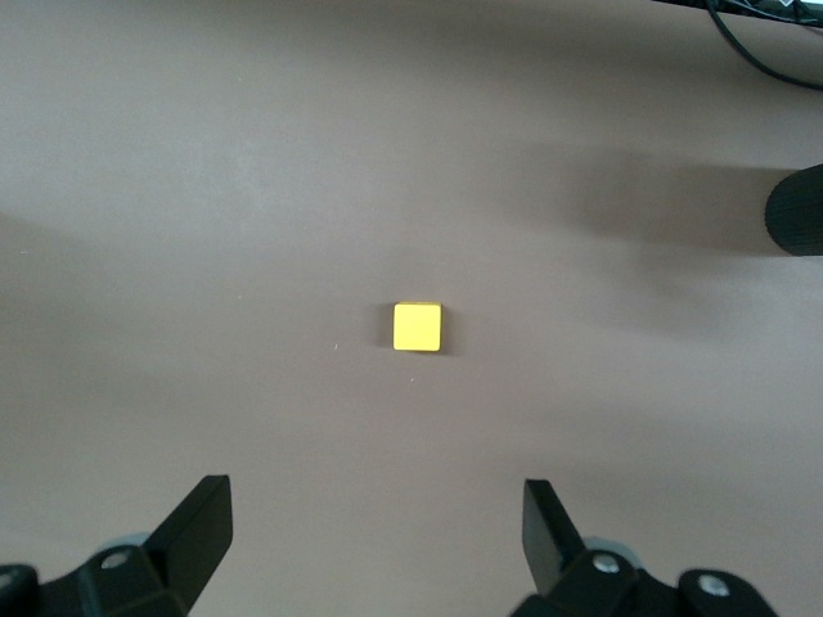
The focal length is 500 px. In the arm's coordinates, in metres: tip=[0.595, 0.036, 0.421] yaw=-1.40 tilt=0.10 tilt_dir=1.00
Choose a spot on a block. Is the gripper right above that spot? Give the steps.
Block: at (417, 328)
Spot straight below the gripper: (427, 349)
Error right in the picture ≈ -0.010 m
Error up in the picture ≈ 0.022 m
Picture right, in the arm's axes = (cos(yaw), sin(yaw)) = (cos(-1.40), sin(-1.40)) = (0.170, -0.985)
Picture up, in the arm's axes = (-sin(yaw), cos(yaw)) = (0.985, 0.170)
Move = error right × picture right + error up × picture up = -0.010 × (0.170, -0.985) + 0.022 × (0.985, 0.170) = (0.020, 0.014) m
New position = tip + move = (0.595, 0.036) + (0.020, 0.014) = (0.615, 0.050) m
Distance to move = √(0.020² + 0.014²) = 0.024 m
Lined up (within 0.02 m)? 0.024 ≥ 0.02, so no
